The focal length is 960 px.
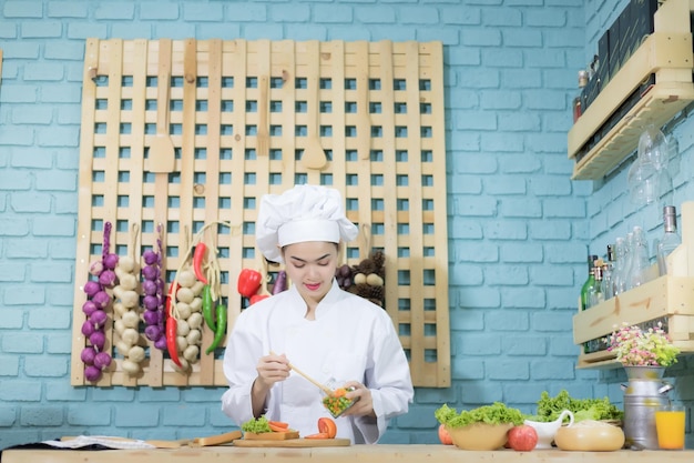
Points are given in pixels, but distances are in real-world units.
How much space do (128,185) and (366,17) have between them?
1235 millimetres

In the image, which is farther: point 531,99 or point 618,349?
point 531,99

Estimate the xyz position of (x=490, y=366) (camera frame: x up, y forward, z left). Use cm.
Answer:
(-55, 387, -58)

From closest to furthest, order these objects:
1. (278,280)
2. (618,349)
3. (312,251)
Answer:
(618,349)
(312,251)
(278,280)

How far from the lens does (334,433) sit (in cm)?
254

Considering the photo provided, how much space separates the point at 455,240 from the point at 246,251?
0.86 m

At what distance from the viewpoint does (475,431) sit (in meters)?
2.24

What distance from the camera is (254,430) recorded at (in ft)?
7.98

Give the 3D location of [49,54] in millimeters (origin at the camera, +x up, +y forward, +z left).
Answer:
(740, 4016, 1250)

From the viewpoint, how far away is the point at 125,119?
3.96 meters

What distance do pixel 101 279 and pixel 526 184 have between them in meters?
1.77

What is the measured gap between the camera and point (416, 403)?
3.80 meters

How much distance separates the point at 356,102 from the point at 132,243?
109 centimetres

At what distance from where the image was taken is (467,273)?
12.9 feet

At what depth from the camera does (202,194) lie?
391 cm

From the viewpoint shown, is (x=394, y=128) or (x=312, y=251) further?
(x=394, y=128)

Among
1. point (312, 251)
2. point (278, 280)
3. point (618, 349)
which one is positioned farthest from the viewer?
point (278, 280)

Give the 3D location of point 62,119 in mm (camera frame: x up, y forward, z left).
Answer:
(466, 3977, 1183)

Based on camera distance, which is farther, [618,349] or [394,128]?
[394,128]

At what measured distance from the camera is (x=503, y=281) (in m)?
3.93

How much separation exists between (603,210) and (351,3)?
1.37 meters

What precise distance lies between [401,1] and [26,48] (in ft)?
5.26

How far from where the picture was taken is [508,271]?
12.9 ft
